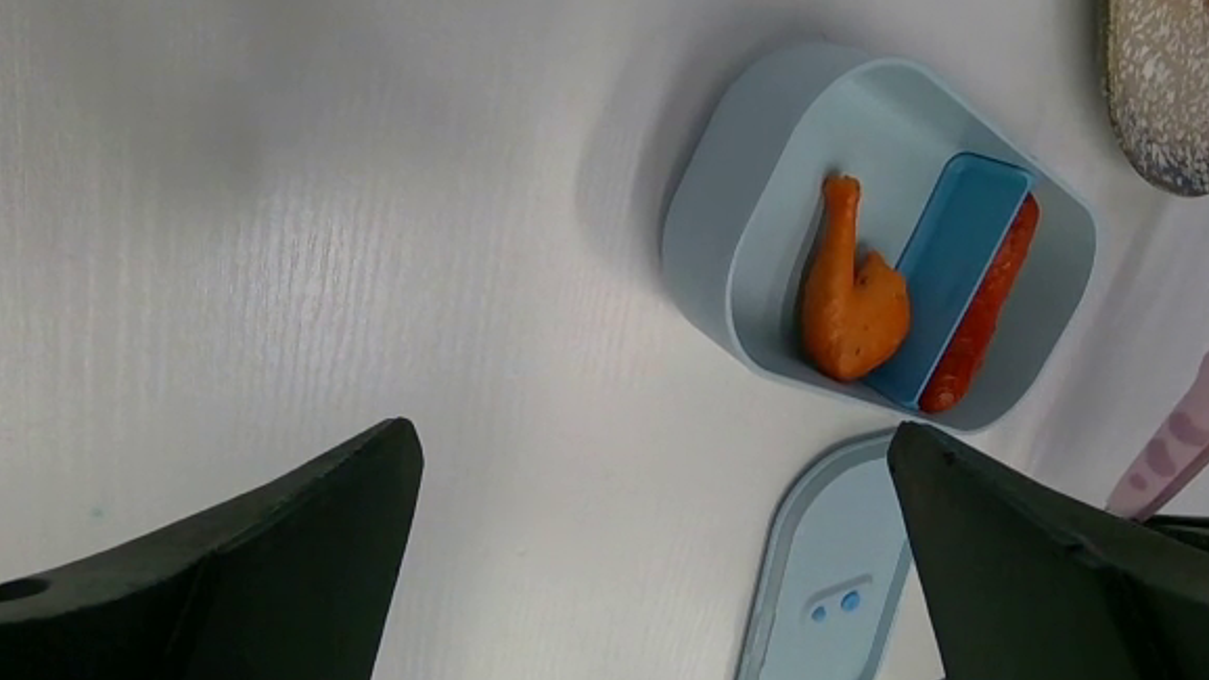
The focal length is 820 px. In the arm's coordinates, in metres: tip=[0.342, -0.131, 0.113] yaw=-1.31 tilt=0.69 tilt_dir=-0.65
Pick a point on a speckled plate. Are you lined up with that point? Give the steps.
Speckled plate: at (1203, 91)
Where the gripper would land if lowered straight down: (463, 263)
Offset right in the picture ≈ 0.361 m
Offset up in the picture ≈ 0.019 m
Picture right, in the arm's axes = (cos(yaw), sin(yaw)) = (cos(-1.31), sin(-1.31)) = (0.258, -0.966)
Picture up, in the arm's axes = (-sin(yaw), cos(yaw)) = (0.966, 0.258)
Move = offset right · picture right + offset up · picture up = 0.361 · (0.258, -0.966) + 0.019 · (0.966, 0.258) = (0.111, -0.344) m
New position = tip + move = (0.342, -0.131) + (0.111, -0.344) = (0.453, -0.475) m
Distance to move = √(0.111² + (-0.344)²) = 0.361 m
Lined up (within 0.02 m)? 0.361 ≥ 0.02, so no
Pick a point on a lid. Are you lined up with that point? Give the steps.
Lid: at (837, 551)
Where the gripper would land if lowered straight down: (463, 263)
Offset right in the picture ≈ 0.163 m
Offset up in the picture ≈ -0.178 m
Picture right, in the arm's axes = (cos(yaw), sin(yaw)) = (cos(-1.31), sin(-1.31)) = (0.258, -0.966)
Picture up, in the arm's axes = (-sin(yaw), cos(yaw)) = (0.966, 0.258)
Move = offset right · picture right + offset up · picture up = 0.163 · (0.258, -0.966) + (-0.178) · (0.966, 0.258) = (-0.130, -0.203) m
New position = tip + move = (0.342, -0.131) + (-0.130, -0.203) = (0.212, -0.334) m
Distance to move = √((-0.130)² + (-0.203)²) = 0.241 m
Lined up (within 0.02 m)? 0.241 ≥ 0.02, so no
